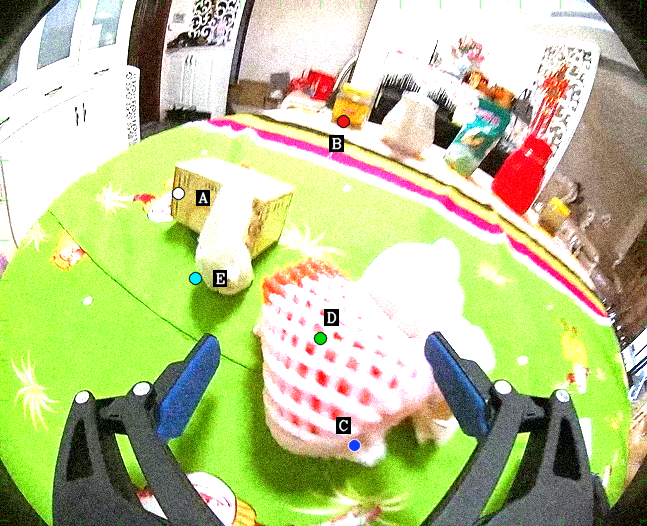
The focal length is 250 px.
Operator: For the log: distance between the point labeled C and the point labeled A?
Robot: about 0.223m
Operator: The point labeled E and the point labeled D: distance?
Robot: about 0.130m
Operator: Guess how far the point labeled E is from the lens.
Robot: about 0.180m
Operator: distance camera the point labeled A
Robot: about 0.187m
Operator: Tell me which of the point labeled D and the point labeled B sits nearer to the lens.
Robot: the point labeled D
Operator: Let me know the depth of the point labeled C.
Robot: about 0.085m
